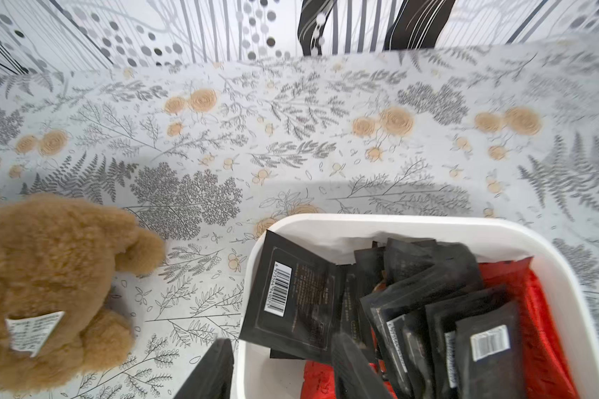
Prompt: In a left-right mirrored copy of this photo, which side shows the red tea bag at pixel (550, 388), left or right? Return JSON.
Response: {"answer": "left"}

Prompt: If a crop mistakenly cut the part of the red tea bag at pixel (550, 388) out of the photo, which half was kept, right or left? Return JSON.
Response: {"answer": "left"}

